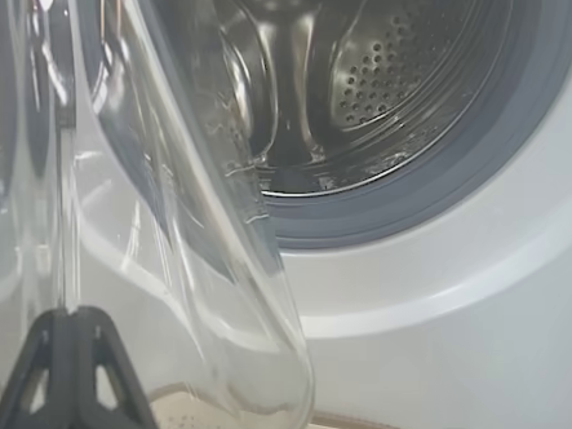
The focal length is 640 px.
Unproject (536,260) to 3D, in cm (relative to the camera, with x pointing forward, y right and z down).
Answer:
(53.6, 17.5, 3.3)

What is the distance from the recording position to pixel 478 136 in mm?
502

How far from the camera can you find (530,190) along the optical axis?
1.713ft

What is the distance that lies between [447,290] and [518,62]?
17.8 cm

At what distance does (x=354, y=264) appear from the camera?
54.5 centimetres

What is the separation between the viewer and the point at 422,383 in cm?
58.7

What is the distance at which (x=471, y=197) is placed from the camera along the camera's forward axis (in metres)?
0.52

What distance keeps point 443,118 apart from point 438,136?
14mm

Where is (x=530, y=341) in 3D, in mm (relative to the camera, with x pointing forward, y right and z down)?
(570, 182, 99)

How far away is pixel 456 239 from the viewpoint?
0.54 metres

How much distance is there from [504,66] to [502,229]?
12.1cm

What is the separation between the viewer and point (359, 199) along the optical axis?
1.737 feet

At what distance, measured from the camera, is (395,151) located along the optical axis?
0.54 m

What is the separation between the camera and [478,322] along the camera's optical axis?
55.9cm

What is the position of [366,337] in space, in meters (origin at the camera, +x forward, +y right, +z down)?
(0.560, 0.061, 0.100)
